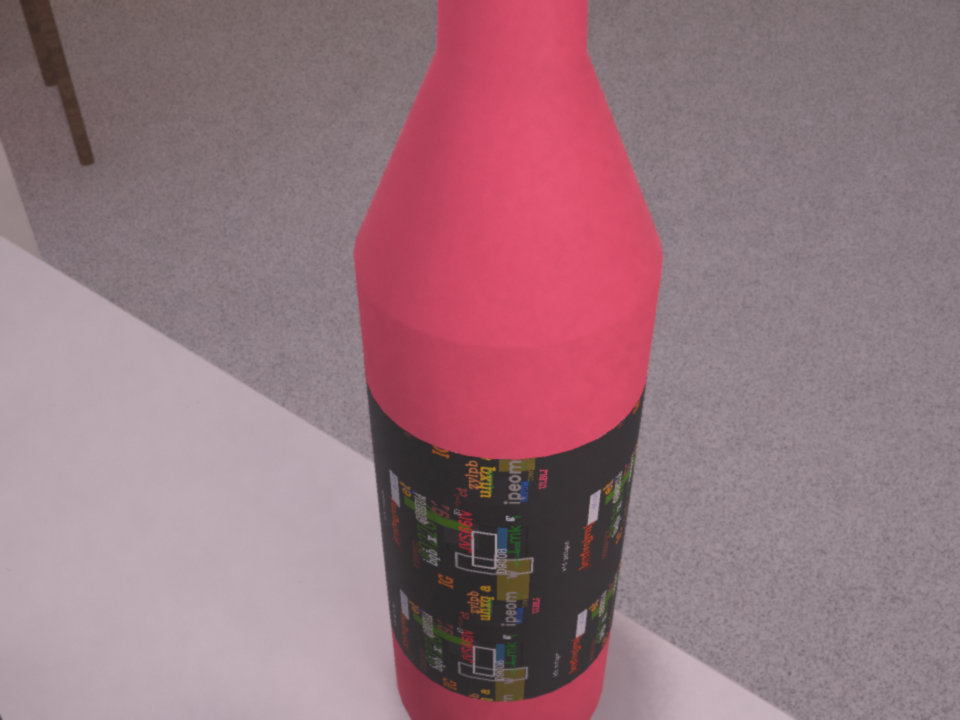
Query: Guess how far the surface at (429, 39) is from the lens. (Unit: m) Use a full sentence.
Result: The range from the camera to the surface at (429, 39) is 2.45m.
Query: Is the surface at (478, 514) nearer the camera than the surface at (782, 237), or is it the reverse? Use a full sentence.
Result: Of the surface at (478, 514) and the surface at (782, 237), the one in front from the camera's view is the surface at (478, 514).
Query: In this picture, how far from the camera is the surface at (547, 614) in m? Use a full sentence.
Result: In this image, the depth of the surface at (547, 614) is roughly 0.29m.
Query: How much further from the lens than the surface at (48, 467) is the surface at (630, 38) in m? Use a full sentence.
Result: The difference in camera distance, the surface at (630, 38) minus the surface at (48, 467), is 2.00m.
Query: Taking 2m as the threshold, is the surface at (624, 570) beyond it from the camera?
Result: No
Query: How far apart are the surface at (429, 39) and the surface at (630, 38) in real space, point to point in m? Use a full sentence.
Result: In the real scene, the surface at (429, 39) and the surface at (630, 38) are separated by 0.48m, point to point.
